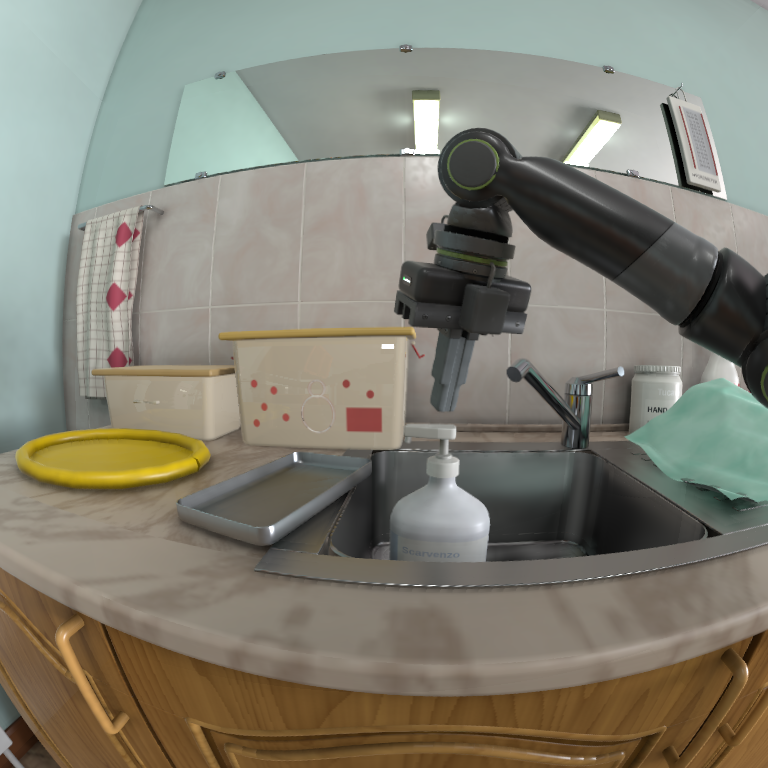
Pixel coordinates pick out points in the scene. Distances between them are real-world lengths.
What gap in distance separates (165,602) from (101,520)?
15.3 centimetres

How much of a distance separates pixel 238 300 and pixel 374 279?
11.18 inches

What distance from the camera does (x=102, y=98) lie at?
76.4cm

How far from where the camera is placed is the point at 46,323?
757mm

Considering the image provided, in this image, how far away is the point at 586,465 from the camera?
1.784 feet

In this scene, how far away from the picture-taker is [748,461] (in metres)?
0.339

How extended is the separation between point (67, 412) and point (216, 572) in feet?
3.185

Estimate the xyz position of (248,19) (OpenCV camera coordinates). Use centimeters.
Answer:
(-37.4, -100.6, 70.6)

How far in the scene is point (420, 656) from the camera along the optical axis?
6.42 inches

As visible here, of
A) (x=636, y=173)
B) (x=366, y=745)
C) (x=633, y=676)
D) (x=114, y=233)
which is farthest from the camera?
(x=114, y=233)

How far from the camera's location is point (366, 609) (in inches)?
8.05

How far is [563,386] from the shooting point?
71.0 cm

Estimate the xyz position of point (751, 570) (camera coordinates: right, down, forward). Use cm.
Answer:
(27.2, 13.8, 17.5)

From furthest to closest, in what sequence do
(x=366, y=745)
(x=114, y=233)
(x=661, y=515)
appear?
(x=114, y=233) → (x=661, y=515) → (x=366, y=745)

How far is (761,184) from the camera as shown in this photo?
60.7 centimetres

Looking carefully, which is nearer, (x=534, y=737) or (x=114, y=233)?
(x=534, y=737)

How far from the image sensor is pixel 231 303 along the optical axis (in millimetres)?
761

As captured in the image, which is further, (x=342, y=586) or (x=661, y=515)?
(x=661, y=515)

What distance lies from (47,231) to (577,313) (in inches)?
50.88

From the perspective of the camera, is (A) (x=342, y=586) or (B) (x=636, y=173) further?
(B) (x=636, y=173)

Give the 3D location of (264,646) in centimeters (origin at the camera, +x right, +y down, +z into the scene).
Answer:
(-6.2, 13.6, 16.6)

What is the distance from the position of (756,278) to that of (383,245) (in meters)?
0.629

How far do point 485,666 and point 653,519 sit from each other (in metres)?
0.321
